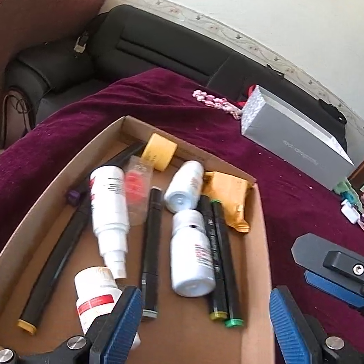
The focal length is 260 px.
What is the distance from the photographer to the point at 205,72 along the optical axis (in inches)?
56.49

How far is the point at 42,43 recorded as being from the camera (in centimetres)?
111.1

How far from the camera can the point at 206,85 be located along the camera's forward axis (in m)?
1.428

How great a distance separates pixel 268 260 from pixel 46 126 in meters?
0.301

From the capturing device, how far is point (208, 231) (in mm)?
247

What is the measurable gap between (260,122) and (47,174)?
0.448 meters

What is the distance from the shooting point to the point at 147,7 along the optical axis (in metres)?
1.466

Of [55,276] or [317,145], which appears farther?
[317,145]

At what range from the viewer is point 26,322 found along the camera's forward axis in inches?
4.88

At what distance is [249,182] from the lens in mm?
343

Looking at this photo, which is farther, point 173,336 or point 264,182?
point 264,182

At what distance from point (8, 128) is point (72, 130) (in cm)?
115.9

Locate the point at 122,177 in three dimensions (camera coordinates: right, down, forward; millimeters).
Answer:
(-52, -5, 223)

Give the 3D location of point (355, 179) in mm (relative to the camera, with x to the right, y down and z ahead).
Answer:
(1256, -71, 1606)

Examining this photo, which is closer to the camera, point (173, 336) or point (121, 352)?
point (121, 352)

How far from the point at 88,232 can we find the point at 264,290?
165 mm

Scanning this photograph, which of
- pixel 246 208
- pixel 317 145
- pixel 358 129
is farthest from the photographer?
pixel 358 129

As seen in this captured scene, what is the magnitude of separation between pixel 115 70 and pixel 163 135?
124.2 centimetres

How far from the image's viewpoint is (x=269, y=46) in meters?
1.505

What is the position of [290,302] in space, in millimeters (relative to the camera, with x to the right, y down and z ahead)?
(43, 47, 88)

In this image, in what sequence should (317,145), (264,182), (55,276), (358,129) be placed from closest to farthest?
1. (55,276)
2. (264,182)
3. (317,145)
4. (358,129)

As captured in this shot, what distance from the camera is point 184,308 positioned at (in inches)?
7.54

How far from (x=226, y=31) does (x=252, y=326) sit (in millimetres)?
1745
